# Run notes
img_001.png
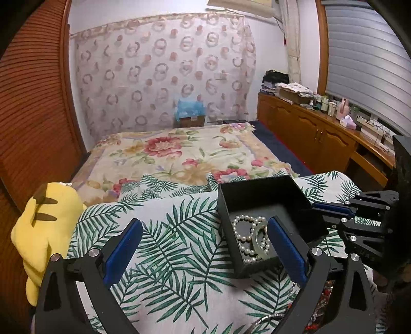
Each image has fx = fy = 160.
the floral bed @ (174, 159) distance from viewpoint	36.2 inches.
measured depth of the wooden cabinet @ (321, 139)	44.8 inches.
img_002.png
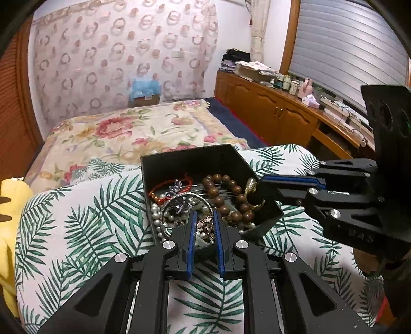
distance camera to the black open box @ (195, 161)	8.5 inches.
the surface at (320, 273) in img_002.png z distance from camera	5.7 inches.
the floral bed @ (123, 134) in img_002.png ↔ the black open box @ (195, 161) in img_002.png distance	31.7 inches.
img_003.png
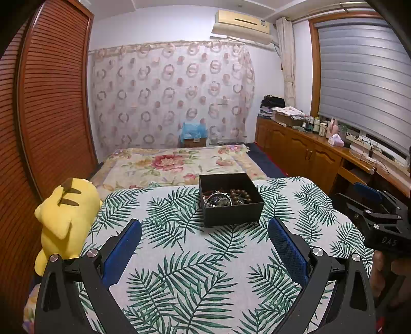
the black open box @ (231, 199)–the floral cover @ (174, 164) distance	36.4 inches.
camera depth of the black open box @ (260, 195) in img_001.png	10.0 inches.
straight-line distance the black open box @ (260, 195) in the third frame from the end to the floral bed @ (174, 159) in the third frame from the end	28.7 inches.
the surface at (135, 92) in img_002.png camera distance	60.4 inches.
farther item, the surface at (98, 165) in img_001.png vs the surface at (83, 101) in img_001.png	The surface at (83, 101) in img_001.png.
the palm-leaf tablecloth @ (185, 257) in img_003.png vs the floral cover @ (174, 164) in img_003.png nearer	The palm-leaf tablecloth.
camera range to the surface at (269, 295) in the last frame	7.3 inches.
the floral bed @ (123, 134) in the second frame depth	32.6 inches.
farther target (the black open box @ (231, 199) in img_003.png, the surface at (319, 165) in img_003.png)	The surface at (319, 165) in img_003.png.
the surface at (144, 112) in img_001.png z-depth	69.4 inches.
